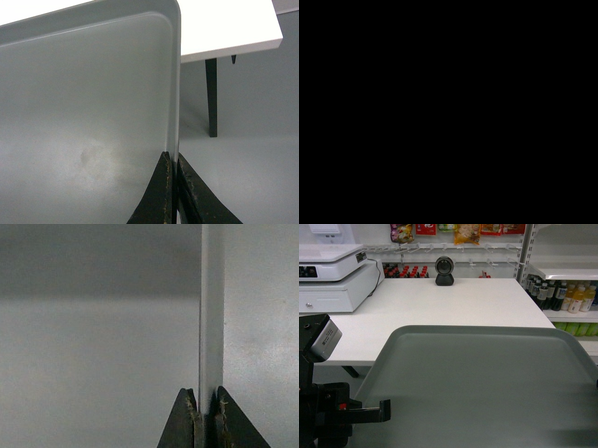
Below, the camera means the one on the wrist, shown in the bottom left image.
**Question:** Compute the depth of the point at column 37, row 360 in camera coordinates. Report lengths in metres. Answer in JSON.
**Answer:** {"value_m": 0.971}

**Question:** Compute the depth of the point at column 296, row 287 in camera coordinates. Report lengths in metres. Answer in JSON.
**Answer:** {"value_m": 0.114}

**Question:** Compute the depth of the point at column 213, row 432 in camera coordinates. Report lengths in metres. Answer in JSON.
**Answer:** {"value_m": 0.091}

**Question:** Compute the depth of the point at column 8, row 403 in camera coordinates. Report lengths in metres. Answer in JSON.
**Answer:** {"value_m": 0.953}

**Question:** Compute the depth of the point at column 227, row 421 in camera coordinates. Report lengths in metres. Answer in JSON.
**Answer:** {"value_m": 0.083}

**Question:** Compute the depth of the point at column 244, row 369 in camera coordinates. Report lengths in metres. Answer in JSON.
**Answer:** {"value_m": 0.109}

